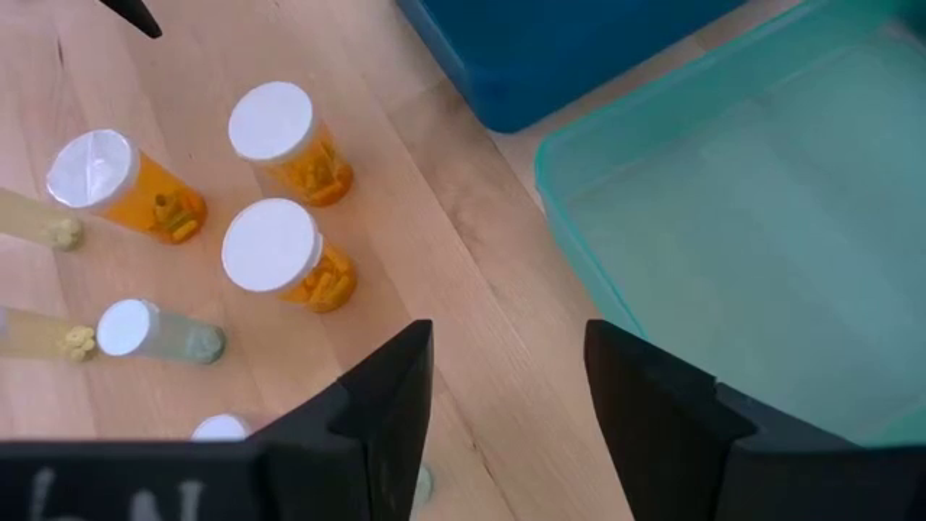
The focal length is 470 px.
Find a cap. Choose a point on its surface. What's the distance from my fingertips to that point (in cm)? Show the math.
Where the fingertips would meet: at (508, 341), depth ≈ 10.9 cm
Cap: at (94, 167), depth ≈ 22.9 cm
Ahead = object depth − fingertip depth = 22.9 − 10.9 = 12.0 cm
Right of the fingertips ≈ -19.3 cm
Down from the fingertips ≈ -6.5 cm
Straight-line distance = √(ahead² + right² + down²) = √(12.0² + (-19.3)² + (-6.5)²) = 23.6 cm
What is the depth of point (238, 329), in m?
0.264
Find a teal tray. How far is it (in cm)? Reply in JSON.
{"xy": [731, 187], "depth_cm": 25.1}
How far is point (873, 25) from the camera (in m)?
0.262
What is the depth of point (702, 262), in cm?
24.1
